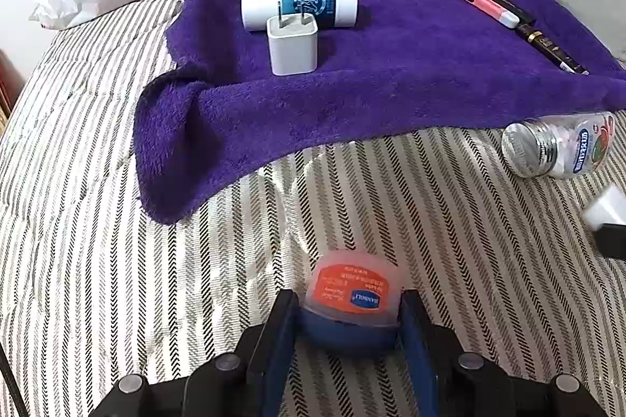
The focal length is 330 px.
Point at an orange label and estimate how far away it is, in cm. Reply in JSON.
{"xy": [345, 287], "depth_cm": 11.2}
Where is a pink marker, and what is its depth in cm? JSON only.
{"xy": [509, 19], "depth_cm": 23.0}
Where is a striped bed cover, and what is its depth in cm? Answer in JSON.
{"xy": [93, 292], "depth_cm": 11.8}
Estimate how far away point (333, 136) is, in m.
0.158
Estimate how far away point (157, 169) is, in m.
0.115
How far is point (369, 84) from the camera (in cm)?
13.9
